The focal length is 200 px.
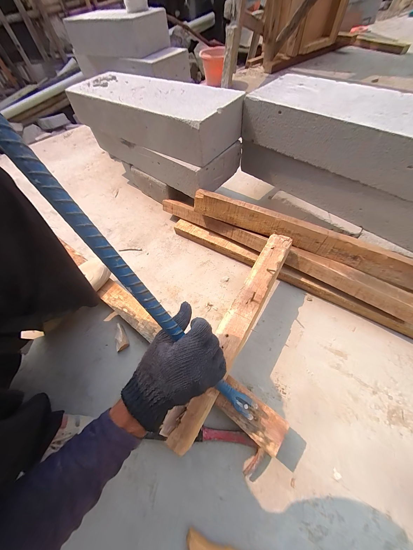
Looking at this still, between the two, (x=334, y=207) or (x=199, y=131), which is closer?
(x=199, y=131)

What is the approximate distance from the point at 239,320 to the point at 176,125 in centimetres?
48.9

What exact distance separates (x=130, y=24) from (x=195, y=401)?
1374 millimetres

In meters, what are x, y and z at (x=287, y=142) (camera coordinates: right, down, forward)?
(0.210, -0.344, 0.514)

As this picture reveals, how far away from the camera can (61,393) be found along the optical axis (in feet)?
1.438

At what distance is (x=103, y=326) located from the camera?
1.725ft

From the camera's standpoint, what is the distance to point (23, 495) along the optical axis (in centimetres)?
19.7

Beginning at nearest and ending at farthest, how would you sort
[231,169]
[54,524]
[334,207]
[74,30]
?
[54,524], [334,207], [231,169], [74,30]

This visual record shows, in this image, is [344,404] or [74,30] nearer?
[344,404]

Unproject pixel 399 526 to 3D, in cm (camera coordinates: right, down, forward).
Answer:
(30.2, 39.4, 31.0)

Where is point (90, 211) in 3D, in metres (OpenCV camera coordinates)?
(-0.472, -0.259, 0.804)

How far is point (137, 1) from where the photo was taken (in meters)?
0.843

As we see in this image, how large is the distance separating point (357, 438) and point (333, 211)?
0.512 m

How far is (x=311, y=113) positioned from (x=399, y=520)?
2.492 ft

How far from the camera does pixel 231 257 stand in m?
0.605

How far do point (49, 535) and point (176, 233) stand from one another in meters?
0.634

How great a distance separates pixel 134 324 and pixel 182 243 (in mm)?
307

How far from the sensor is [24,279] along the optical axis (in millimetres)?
285

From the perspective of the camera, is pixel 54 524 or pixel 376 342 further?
pixel 376 342

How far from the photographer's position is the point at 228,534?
31.0cm

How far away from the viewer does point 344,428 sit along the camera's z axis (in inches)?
14.83

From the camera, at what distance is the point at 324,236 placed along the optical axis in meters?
0.472

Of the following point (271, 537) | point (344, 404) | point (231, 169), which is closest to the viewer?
point (271, 537)
